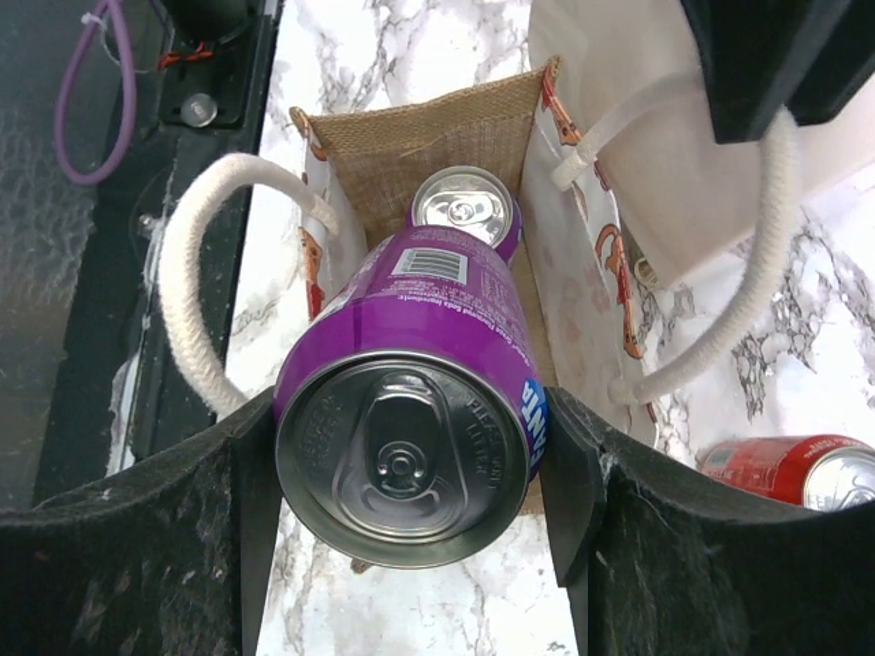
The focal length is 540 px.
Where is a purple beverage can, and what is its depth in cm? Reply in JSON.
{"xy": [412, 402], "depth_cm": 10.5}
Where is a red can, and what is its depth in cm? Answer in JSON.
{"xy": [818, 472], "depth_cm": 25.3}
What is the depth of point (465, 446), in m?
0.110
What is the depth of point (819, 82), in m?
0.148
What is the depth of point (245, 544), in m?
0.103
